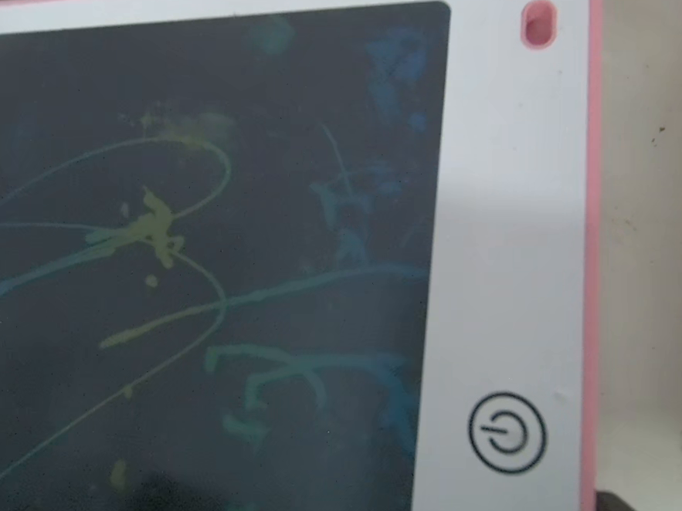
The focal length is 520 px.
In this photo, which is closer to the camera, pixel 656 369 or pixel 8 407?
pixel 8 407

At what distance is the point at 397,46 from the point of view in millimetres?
113

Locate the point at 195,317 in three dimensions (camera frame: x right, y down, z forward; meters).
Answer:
(-0.031, 0.012, 0.107)

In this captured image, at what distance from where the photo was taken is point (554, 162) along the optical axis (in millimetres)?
103

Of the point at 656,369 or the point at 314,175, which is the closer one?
the point at 314,175

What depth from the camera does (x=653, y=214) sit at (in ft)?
0.446

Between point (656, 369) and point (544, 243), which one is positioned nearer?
point (544, 243)

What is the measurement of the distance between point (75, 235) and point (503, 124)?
0.317 ft

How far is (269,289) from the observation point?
0.106 meters

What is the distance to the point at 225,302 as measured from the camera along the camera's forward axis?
0.351ft

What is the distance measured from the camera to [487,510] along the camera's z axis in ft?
0.310

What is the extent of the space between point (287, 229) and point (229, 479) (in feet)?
0.155

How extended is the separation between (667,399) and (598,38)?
0.079 metres

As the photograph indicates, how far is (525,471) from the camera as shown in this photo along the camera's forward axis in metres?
0.095

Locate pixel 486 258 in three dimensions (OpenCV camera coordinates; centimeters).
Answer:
(2.6, 0.0, 10.1)

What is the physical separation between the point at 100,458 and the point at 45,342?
28mm

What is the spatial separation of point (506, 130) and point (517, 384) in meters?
0.044

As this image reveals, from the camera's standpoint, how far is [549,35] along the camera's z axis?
0.360 feet

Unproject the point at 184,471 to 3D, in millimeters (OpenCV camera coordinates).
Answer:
(-31, 40, 101)

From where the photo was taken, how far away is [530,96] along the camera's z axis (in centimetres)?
10.7

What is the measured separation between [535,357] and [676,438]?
0.061 meters
